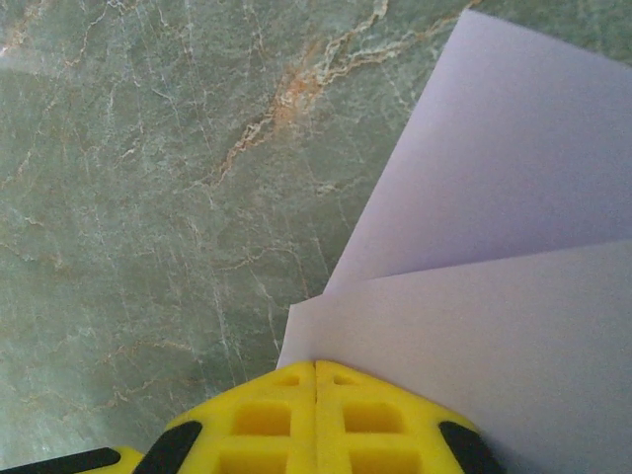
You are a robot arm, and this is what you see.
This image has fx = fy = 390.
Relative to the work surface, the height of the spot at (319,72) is 0 millimeters.
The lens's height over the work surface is 69 millimeters.
